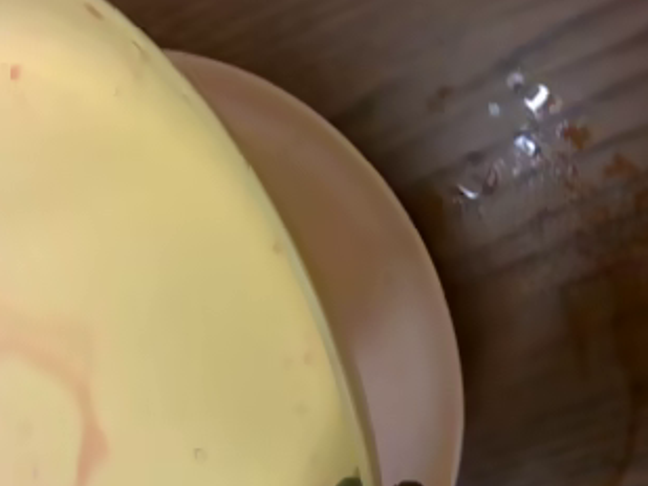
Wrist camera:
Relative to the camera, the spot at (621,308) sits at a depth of 7 in.
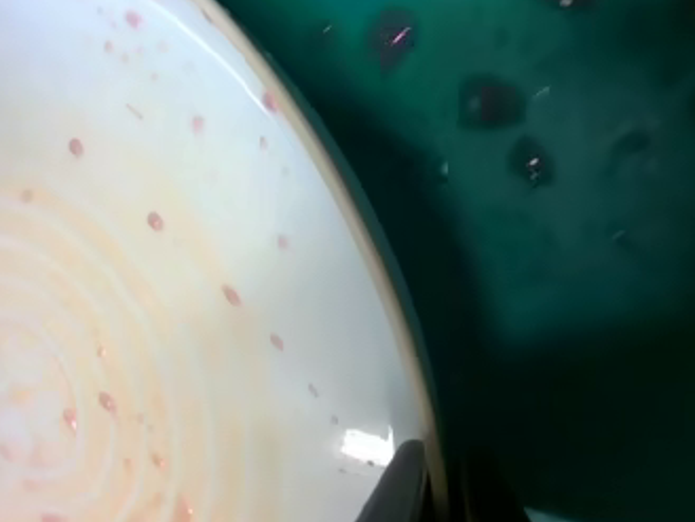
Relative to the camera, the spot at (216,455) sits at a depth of 5 in.
